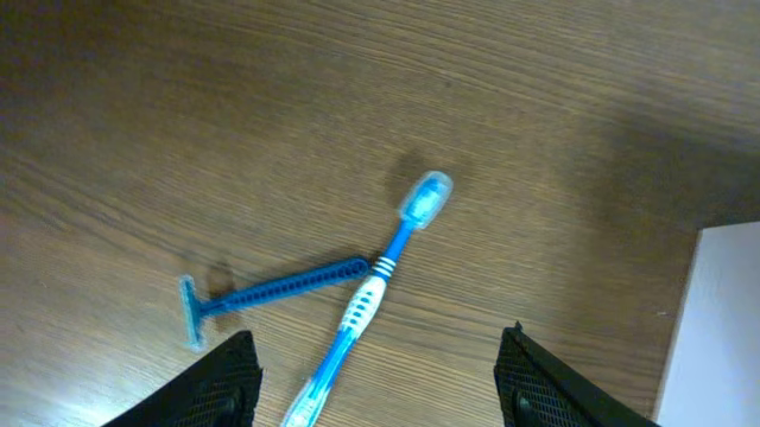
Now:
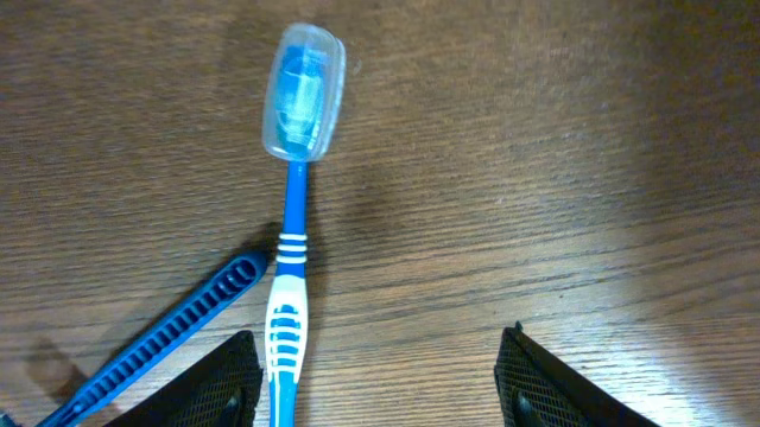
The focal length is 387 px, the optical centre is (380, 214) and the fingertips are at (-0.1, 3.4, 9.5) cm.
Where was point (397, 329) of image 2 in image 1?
[416, 335]
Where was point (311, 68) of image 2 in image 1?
[439, 191]
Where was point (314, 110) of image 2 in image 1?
[432, 208]
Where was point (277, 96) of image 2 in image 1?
[418, 195]
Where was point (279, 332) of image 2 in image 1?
[358, 304]
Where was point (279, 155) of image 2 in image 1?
[406, 220]
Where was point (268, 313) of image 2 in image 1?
[358, 292]
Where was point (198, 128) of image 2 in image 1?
[364, 191]
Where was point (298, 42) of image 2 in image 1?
[435, 178]
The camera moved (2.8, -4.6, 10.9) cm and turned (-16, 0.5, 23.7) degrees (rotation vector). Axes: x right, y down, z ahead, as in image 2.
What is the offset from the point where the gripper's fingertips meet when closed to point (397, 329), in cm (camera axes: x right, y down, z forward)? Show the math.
In image 1: (416, 335)
Lens distortion: small
With the camera's turn undone = (416, 335) rotated by (16, -0.5, -23.7) degrees = (433, 203)
Parallax in y = 203 − 329 = -126 px
Pixels from centre = 203 − 214 = -11 px
Depth = (focal length × move down − pixels from centre × move ahead) / parallax = (387 × (-4.6) − (-11) × 10.9) / (-126) = (-1780.2 − (-119.9)) / (-126) = -1660.3 / (-126) = 13.2 cm
Right of the camera = (x − centre x) × depth / focal length = (397 − 380) × 13.2 / 387 = 0.6 cm
Down from the camera = (y − centre y) × depth / focal length = (329 − 214) × 13.2 / 387 = 3.9 cm
Offset = (right, down, depth) − fingertips = (0.6, 3.9, 13.2) − (-0.1, 3.4, 9.5) = (0.7, 0.5, 3.7) cm
Between the fingers? no
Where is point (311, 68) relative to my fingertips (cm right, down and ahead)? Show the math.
In image 1: (439, 191)
Lens distortion: small
With the camera's turn undone = (439, 191) rotated by (16, -0.5, -23.7) degrees = (401, 58)
Parallax in x = 401 − 311 = 90 px
Pixels from centre = 401 − 380 = 21 px
Depth = (focal length × move right − pixels from centre × move ahead) / parallax = (387 × 2.8 − 21 × 10.9) / 90 = (1083.6 − 228.9) / 90 = 854.7 / 90 = 9.5 cm
Right of the camera = (x − centre x) × depth / focal length = (311 − 380) × 9.5 / 387 = -1.7 cm
Down from the camera = (y − centre y) × depth / focal length = (68 − 214) × 9.5 / 387 = -3.6 cm
Offset = (right, down, depth) − fingertips = (-1.7, -3.6, 9.5) − (-0.1, 3.4, 9.5) = (-1.6, -7.0, 0.0) cm
Between the fingers? no
